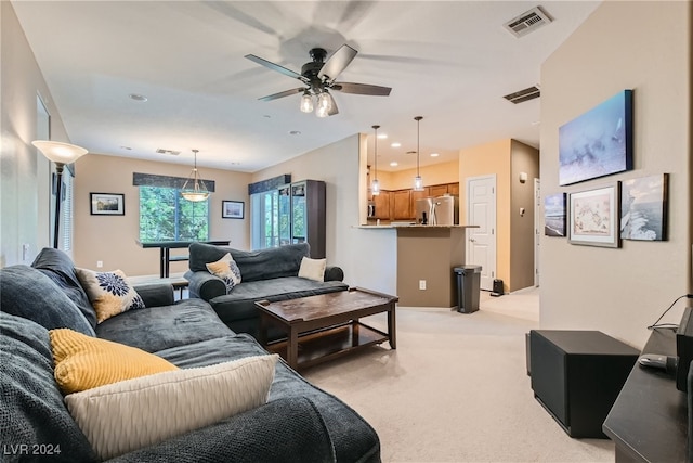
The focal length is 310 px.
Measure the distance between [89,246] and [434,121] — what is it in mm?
7000

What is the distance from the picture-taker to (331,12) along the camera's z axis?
82.9 inches

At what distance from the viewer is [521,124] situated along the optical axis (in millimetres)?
4340

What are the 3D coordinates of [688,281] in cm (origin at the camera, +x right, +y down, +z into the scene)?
(170, 25, 151)

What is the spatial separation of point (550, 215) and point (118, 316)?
3530mm

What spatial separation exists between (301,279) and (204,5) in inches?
109

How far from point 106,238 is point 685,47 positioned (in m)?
8.37

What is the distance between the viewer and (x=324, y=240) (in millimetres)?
5691

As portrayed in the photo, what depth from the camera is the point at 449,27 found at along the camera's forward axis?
2279 millimetres

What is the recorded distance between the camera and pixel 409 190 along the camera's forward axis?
7645 mm

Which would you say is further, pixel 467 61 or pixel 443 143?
pixel 443 143

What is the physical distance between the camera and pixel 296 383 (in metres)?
1.25

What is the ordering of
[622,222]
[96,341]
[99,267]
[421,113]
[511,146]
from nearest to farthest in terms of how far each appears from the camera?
[96,341], [622,222], [421,113], [511,146], [99,267]

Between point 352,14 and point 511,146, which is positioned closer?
point 352,14

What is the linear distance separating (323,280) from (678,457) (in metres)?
3.22

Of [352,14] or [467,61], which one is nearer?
[352,14]

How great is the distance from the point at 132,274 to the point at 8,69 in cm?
559

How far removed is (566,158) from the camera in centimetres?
239

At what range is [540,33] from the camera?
92.9 inches

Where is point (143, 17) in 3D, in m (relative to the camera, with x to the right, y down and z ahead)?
(-1.44, -1.51, 2.16)

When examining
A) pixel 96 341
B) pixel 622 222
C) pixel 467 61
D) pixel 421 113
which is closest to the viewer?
pixel 96 341

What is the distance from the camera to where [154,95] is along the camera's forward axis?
11.3ft

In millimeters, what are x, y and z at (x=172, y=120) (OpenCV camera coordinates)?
(-2435, -1547, 4273)
